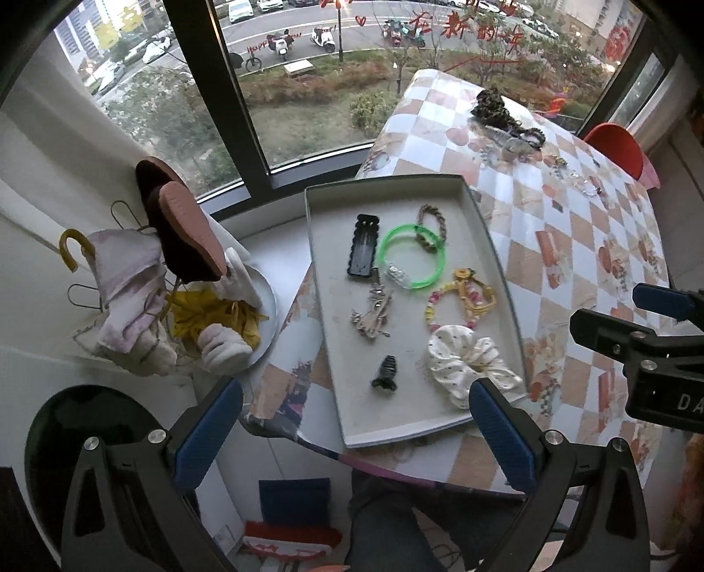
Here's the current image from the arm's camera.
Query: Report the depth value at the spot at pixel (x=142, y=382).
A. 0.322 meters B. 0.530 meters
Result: B
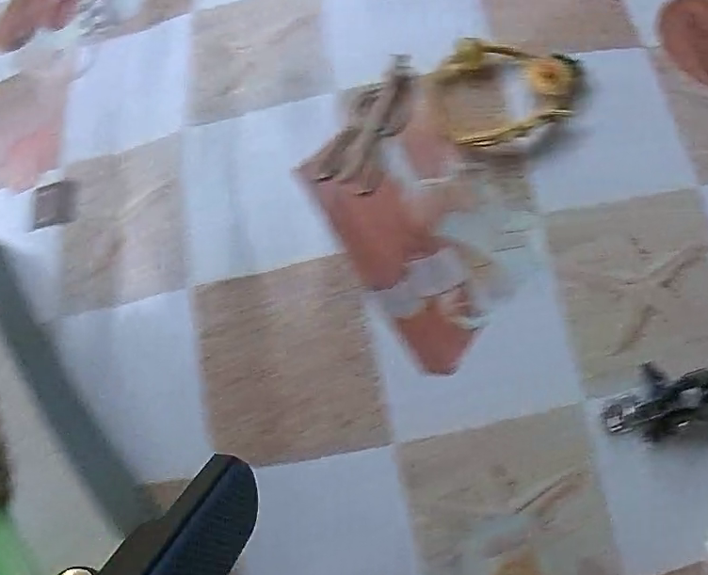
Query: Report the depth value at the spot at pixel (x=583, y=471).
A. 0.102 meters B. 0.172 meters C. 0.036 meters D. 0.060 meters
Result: B
